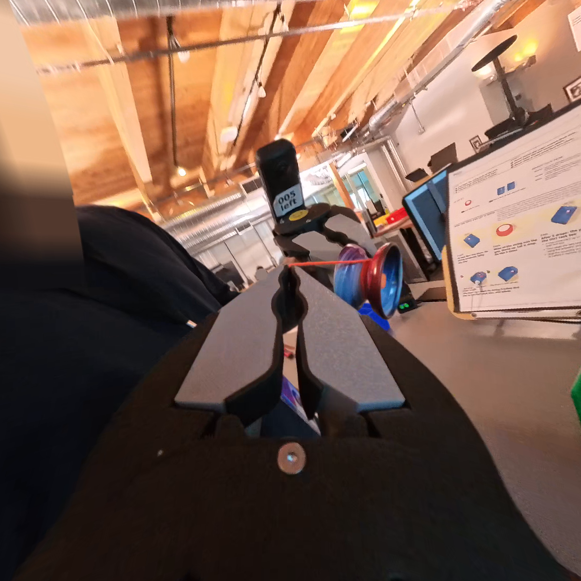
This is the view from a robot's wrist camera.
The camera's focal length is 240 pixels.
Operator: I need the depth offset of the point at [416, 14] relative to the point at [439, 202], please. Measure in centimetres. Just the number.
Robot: 207.8
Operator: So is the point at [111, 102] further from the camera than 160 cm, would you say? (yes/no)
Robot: yes
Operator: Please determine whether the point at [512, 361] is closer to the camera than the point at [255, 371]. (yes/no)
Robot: no
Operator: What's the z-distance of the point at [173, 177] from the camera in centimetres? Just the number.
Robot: 465.2
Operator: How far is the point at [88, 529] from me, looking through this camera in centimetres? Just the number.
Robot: 4.1
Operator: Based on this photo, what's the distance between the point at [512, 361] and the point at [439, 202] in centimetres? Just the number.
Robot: 70.9
